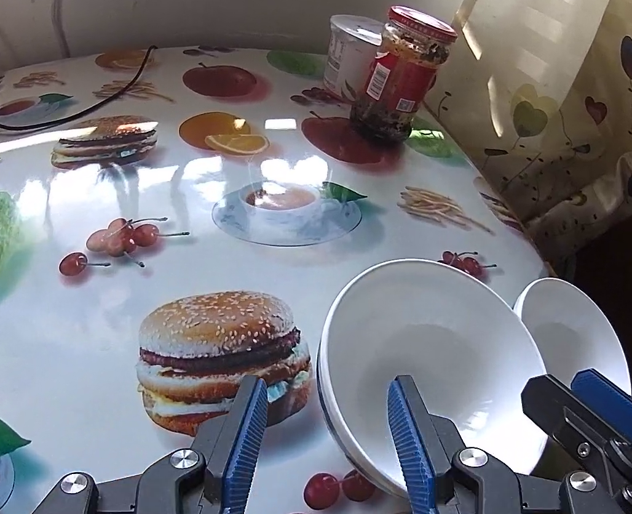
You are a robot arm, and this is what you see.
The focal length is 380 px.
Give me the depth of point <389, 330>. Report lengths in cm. ~16.0 centimetres
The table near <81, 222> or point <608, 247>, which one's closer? The table near <81, 222>
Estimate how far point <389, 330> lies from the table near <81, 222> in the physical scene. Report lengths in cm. ~20.6 centimetres
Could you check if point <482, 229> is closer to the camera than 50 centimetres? Yes
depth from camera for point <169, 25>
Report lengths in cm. ~40.7 centimetres
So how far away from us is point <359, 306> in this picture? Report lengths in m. ~0.152 metres
